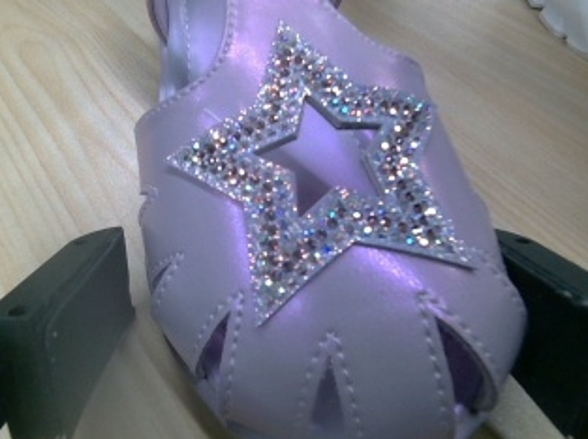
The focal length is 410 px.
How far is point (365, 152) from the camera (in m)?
0.063
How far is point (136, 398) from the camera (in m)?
0.092
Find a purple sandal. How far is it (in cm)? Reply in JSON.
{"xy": [337, 308], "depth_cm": 5.5}
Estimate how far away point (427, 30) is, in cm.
15.2
